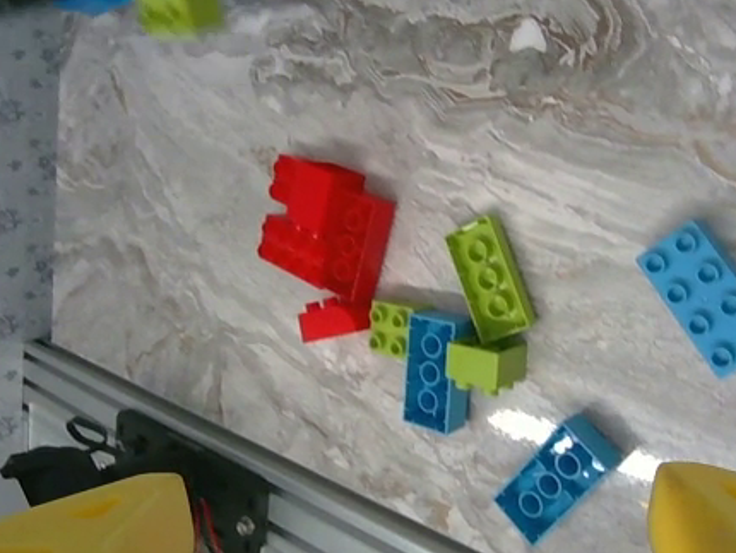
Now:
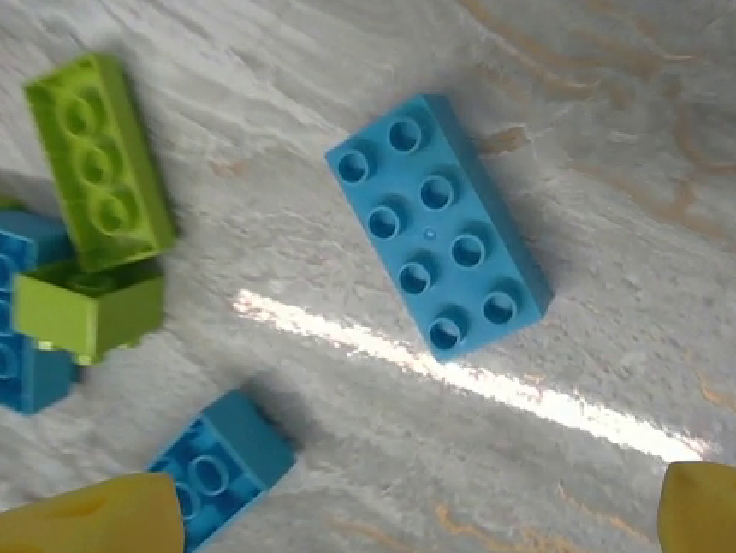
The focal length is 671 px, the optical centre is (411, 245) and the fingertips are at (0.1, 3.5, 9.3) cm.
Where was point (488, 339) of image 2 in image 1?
out of view
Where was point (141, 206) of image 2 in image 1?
[517, 299]
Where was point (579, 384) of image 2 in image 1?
out of view
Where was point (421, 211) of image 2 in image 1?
[699, 285]
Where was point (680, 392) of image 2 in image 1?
out of view
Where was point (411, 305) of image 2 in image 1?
[697, 342]
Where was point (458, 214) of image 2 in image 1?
[722, 285]
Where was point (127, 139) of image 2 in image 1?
[507, 261]
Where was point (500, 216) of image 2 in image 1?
out of view
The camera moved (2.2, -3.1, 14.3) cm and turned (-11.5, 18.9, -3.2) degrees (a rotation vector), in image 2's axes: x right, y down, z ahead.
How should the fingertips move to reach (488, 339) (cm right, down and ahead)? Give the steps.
In image 1: out of view, so can't triangulate
Depth ≈ 17.1 cm
Right of the camera = (x - centre x) × depth / focal length = (488 - 411) × 17.1 / 671 = 2.0 cm
Down from the camera = (y - centre y) × depth / focal length = (339 - 245) × 17.1 / 671 = 2.4 cm
Offset = (right, down, depth) - fingertips = (2.0, 2.4, 17.1) - (0.1, 3.5, 9.3) = (1.9, -1.1, 7.8) cm
Between the fingers? no
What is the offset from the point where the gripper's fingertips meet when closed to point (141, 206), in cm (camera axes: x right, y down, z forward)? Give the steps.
In image 1: (517, 299)
Lens distortion: small
With the camera's turn undone = (517, 299) rotated by (11.5, -18.9, 3.2) degrees = (294, 162)
Disparity in x = 294 - 141 = 153 px
Pixels from centre = 294 - 411 = -117 px
Depth = (focal length × move right - pixels from centre × move ahead) / disparity = (671 × 2.2 - (-117) × 14.3) / 153 = (1476.2 - (-1673.1)) / 153 = 3149.3 / 153 = 20.6 cm
Right of the camera = (x - centre x) × depth / focal length = (141 - 411) × 20.6 / 671 = -8.3 cm
Down from the camera = (y - centre y) × depth / focal length = (206 - 245) × 20.6 / 671 = -1.2 cm
Offset = (right, down, depth) - fingertips = (-8.3, -1.2, 20.6) - (0.1, 3.5, 9.3) = (-8.4, -4.7, 11.3) cm
Between the fingers? no
